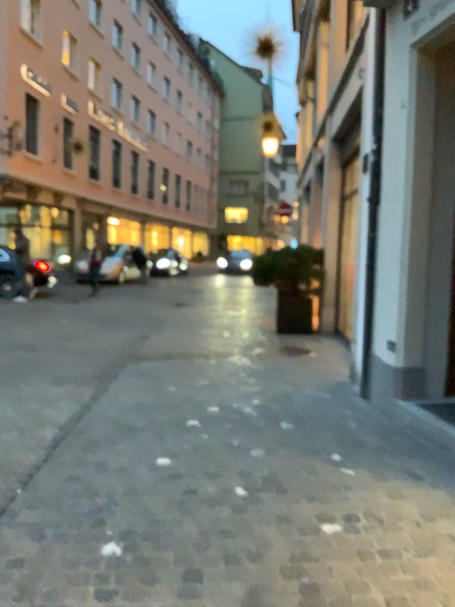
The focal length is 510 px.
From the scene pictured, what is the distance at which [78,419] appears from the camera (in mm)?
3914

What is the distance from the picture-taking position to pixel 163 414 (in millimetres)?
4047

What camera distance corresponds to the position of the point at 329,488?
2770mm

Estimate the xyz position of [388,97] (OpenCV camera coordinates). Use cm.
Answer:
(128, -158, 405)

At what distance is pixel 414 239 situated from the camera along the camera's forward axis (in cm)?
385

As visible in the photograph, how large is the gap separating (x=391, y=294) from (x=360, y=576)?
7.95 feet

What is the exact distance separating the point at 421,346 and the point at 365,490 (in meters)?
1.59

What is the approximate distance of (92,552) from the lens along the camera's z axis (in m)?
2.19

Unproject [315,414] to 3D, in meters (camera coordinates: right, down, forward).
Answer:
(0.70, 0.93, 4.04)

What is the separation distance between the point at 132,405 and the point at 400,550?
8.54 feet

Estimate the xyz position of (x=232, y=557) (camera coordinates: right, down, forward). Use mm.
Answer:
(24, 1100, 2160)

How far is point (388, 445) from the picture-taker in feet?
11.1

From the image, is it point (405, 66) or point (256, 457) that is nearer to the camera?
point (256, 457)

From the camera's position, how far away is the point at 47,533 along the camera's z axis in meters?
2.34

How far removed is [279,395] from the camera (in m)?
4.59

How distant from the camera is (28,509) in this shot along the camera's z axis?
256 centimetres

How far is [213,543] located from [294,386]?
2744 millimetres

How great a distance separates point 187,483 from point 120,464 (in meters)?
0.49

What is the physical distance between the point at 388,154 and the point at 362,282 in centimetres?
117
